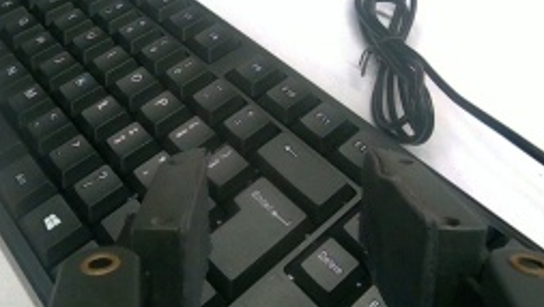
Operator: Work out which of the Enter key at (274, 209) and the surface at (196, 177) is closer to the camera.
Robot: The surface at (196, 177).
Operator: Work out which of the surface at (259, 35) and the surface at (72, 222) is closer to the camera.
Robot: The surface at (72, 222).
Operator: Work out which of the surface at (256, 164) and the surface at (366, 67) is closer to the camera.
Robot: The surface at (256, 164).
